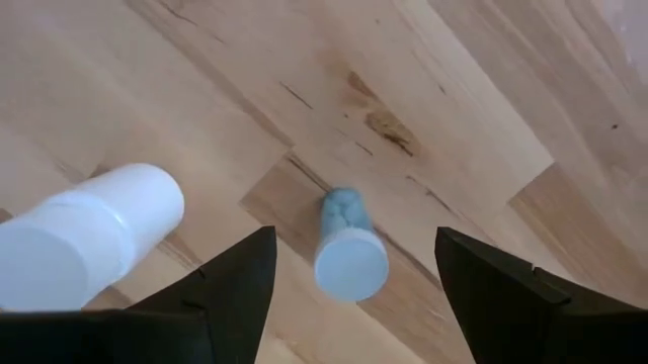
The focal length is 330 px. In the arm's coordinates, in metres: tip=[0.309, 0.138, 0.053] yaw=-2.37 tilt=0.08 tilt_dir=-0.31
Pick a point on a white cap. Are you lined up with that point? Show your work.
White cap: pixel (348, 252)
Spot straight below the gripper: (359, 234)
Offset right in the picture ≈ -0.003 m
Offset up in the picture ≈ -0.006 m
Picture right, in the arm's axes = (cos(yaw), sin(yaw)) = (cos(-2.37), sin(-2.37)) = (-0.717, -0.697)
Picture up, in the arm's axes = (-sin(yaw), cos(yaw)) = (0.697, -0.717)
Move = offset right * picture right + offset up * picture up = -0.003 * (-0.717, -0.697) + (-0.006) * (0.697, -0.717) = (-0.002, 0.006) m
New position = tip + move = (0.309, 0.138) + (-0.002, 0.006) = (0.307, 0.144) m
Distance to move = sqrt((-0.002)^2 + 0.006^2) = 0.006 m
Lined up (within 0.02 m)? 0.006 < 0.02, so yes
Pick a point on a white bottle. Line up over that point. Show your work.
White bottle: pixel (86, 238)
Spot straight below the gripper: (359, 234)
Offset right in the picture ≈ -0.090 m
Offset up in the picture ≈ 0.001 m
Picture right, in the arm's axes = (cos(yaw), sin(yaw)) = (cos(-2.37), sin(-2.37)) = (-0.717, -0.697)
Picture up, in the arm's axes = (-sin(yaw), cos(yaw)) = (0.697, -0.717)
Move = offset right * picture right + offset up * picture up = -0.090 * (-0.717, -0.697) + 0.001 * (0.697, -0.717) = (0.065, 0.062) m
New position = tip + move = (0.309, 0.138) + (0.065, 0.062) = (0.374, 0.200) m
Distance to move = sqrt(0.065^2 + 0.062^2) = 0.090 m
Already lined up (within 0.02 m)? 0.090 >= 0.02, so no
